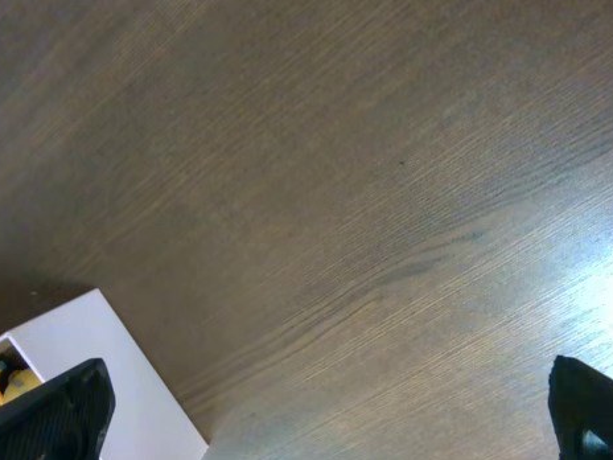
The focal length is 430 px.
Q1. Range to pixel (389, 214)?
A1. Close to 34.8 cm.

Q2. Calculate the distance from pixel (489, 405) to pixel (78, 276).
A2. Roughly 38.9 cm.

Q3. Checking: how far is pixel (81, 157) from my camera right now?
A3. 38.5 cm, roughly.

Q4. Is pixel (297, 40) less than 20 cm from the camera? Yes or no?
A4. no

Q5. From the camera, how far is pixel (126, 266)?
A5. 39.7 cm from the camera.

